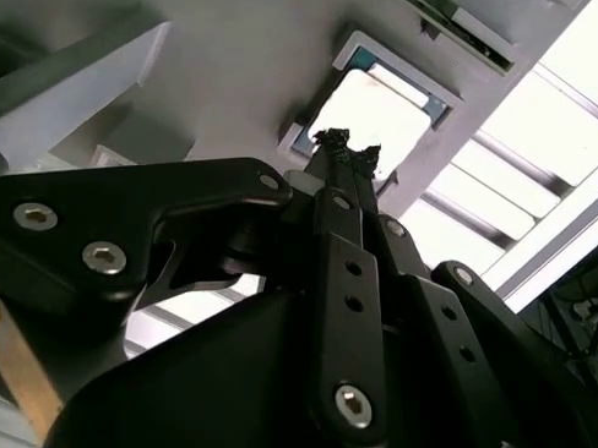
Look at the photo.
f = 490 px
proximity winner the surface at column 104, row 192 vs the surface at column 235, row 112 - The surface at column 104, row 192.
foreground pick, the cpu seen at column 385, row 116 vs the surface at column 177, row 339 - The surface at column 177, row 339.
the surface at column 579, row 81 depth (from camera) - 8.4 in.
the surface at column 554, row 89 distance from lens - 8.5 in.
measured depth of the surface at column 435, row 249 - 10.6 in.
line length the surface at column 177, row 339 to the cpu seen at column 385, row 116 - 6.2 in.
